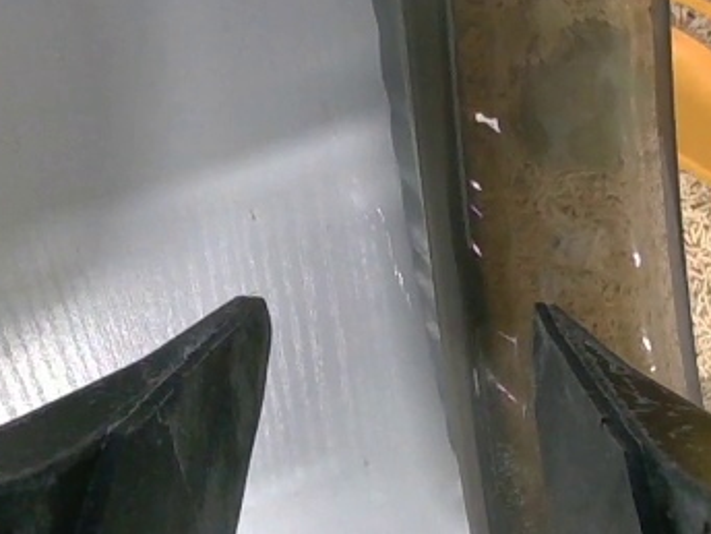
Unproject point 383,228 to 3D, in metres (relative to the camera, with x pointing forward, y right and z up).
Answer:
(0.214, 0.008, 0.010)

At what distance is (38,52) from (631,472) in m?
0.15

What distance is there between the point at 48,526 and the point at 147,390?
30mm

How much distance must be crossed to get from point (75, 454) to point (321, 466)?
15.7 cm

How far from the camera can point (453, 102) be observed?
133 mm

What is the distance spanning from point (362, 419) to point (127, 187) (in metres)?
0.09

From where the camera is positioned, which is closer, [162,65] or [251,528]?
[162,65]

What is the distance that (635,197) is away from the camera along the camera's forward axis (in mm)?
134

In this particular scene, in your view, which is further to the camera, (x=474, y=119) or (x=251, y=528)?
(x=251, y=528)

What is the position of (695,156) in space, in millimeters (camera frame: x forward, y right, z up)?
(205, 89, 29)

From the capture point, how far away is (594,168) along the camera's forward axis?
13.1 centimetres

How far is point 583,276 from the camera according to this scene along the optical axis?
5.51 inches

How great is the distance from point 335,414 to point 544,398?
10.8 centimetres

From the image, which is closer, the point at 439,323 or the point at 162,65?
the point at 439,323

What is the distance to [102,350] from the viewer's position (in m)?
0.20

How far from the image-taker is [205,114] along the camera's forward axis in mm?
189

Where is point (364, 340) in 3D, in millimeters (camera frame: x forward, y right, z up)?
(224, 3, -20)

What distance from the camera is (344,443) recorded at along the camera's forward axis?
0.763 ft

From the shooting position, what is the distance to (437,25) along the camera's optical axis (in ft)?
0.42

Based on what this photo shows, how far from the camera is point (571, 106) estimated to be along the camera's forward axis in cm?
12.7

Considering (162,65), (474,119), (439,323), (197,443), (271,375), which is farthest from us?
(271,375)

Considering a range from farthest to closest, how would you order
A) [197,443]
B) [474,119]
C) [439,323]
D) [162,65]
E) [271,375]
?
1. [271,375]
2. [162,65]
3. [439,323]
4. [474,119]
5. [197,443]

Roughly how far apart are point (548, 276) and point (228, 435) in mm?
60
